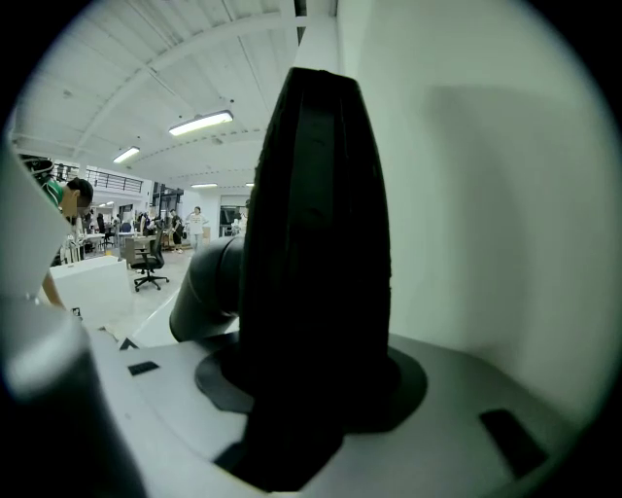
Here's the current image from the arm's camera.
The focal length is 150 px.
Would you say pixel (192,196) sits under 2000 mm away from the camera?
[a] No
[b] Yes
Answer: [a] No
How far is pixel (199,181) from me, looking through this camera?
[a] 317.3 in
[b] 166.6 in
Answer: [b] 166.6 in
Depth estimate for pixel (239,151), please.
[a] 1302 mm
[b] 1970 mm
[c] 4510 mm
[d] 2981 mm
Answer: [d] 2981 mm
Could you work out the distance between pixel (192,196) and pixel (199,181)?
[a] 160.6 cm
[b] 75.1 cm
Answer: [b] 75.1 cm
